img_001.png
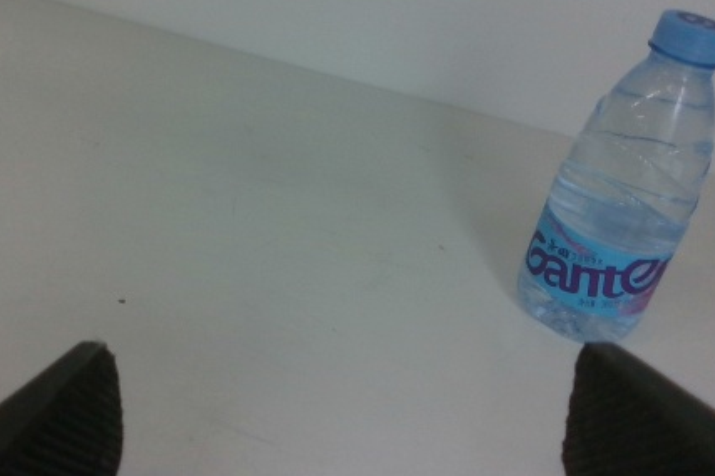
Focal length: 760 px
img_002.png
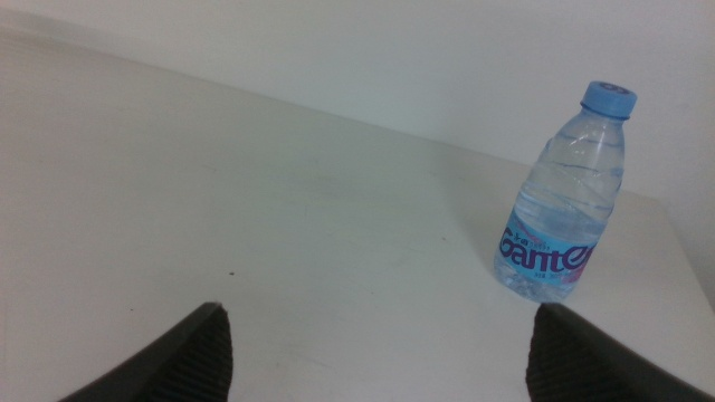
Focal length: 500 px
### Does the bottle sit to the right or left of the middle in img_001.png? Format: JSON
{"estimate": "right"}

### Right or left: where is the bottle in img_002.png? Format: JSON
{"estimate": "right"}

